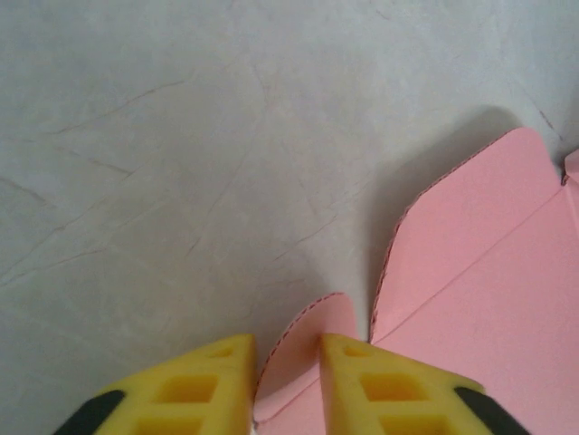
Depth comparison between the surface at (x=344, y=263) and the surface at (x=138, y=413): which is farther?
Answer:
surface at (x=344, y=263)
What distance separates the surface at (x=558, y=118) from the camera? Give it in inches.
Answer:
5.2
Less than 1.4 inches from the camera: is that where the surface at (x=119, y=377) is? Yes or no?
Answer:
no
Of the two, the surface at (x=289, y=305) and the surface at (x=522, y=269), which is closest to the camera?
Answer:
surface at (x=289, y=305)
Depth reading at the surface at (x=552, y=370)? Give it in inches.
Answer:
5.9
